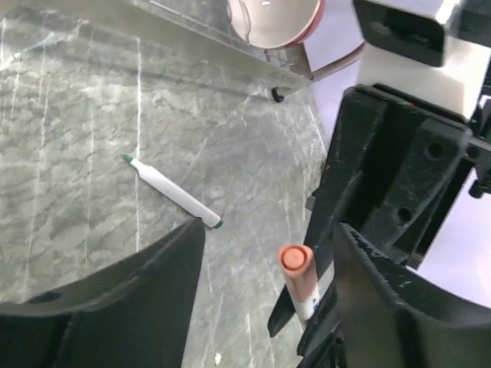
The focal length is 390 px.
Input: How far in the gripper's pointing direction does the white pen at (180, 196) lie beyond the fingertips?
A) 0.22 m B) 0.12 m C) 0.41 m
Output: B) 0.12 m
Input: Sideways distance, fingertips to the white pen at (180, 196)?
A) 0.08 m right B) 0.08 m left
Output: B) 0.08 m left
